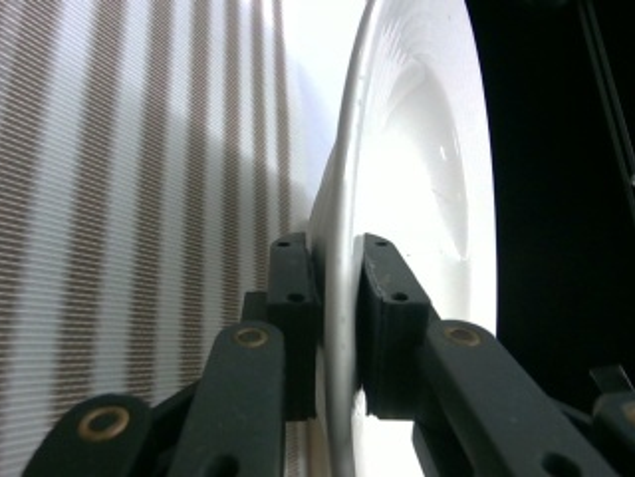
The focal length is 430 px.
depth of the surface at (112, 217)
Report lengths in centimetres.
Roughly 13 cm.
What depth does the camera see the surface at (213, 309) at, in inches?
It's 7 in away.
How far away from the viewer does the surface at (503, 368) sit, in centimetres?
Looks like 6 cm.
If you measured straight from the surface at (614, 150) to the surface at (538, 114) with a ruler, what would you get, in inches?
Roughly 8 in in a straight line.
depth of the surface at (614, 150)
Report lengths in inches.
About 44 in from the camera.
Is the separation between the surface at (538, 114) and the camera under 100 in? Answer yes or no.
Yes.
